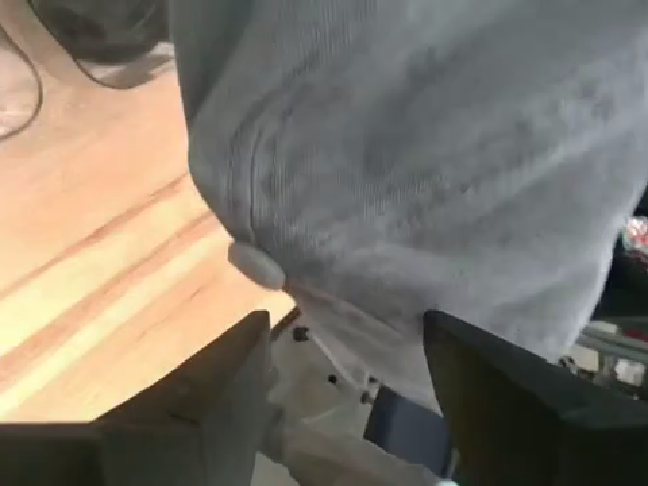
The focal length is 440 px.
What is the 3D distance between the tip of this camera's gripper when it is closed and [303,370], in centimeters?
180.1

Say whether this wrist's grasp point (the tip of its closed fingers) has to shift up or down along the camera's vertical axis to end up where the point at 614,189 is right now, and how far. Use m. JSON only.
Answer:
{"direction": "up", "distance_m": 0.035}

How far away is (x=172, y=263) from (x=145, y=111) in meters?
0.157

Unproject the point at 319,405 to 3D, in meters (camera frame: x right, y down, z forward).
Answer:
(-0.023, 0.712, 1.902)

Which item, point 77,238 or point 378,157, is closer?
point 378,157

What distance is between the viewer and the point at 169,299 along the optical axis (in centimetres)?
46.4

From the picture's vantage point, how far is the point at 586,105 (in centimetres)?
11.2

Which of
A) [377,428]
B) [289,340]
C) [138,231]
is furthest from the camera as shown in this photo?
[289,340]

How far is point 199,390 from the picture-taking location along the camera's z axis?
0.214 ft

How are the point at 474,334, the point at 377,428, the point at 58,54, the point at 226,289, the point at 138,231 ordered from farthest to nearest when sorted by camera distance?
the point at 377,428 > the point at 226,289 > the point at 138,231 > the point at 58,54 > the point at 474,334

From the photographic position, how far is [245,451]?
0.079 meters

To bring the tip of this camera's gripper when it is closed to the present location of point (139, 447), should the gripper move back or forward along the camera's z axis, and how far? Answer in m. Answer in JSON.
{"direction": "back", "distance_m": 0.069}

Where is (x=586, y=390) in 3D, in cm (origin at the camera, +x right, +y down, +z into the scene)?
(3.9, 2.2, 6.5)

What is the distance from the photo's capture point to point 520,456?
2.68 inches

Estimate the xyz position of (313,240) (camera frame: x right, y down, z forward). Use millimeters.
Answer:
(-3, 0, 111)

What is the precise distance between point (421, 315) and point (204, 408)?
7.5cm

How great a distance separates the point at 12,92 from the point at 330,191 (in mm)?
354

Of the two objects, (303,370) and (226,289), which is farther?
(303,370)

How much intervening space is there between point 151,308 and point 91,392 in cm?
9.9

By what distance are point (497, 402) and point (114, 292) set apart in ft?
1.378

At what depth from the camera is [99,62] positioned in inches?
11.29

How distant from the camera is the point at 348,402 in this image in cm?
184.6

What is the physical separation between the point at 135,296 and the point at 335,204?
0.386 m

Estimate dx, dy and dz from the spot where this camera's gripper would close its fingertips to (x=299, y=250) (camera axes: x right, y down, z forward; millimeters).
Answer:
(-11, -18, 2)

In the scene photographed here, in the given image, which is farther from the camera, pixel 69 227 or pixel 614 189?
pixel 69 227

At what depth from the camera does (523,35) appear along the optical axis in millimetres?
106

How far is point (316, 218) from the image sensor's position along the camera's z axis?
0.363 feet
